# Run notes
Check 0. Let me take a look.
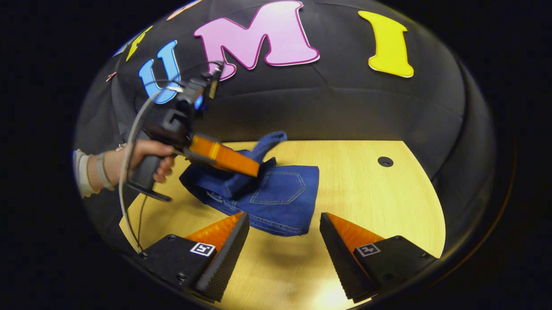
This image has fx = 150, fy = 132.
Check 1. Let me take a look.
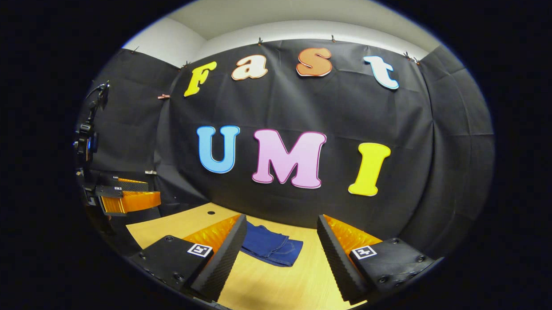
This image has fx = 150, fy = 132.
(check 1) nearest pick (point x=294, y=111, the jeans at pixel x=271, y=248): jeans at pixel x=271, y=248
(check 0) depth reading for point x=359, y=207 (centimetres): 26.6
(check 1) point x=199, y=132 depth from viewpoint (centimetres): 84.4
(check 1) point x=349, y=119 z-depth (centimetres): 61.7
